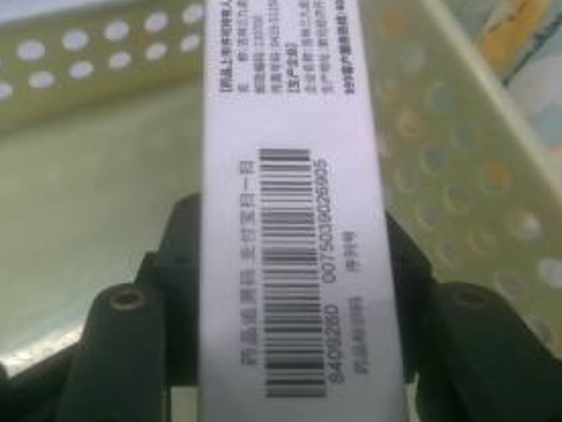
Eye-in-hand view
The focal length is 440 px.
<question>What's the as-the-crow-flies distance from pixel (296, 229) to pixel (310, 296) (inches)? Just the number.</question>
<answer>0.4</answer>
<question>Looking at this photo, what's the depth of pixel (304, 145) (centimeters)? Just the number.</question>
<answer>6.9</answer>
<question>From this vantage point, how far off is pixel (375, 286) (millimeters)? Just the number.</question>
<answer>63</answer>
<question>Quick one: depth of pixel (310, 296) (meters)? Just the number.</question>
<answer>0.061</answer>
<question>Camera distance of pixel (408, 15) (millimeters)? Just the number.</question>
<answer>140</answer>
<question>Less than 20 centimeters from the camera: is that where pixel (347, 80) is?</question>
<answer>Yes.</answer>
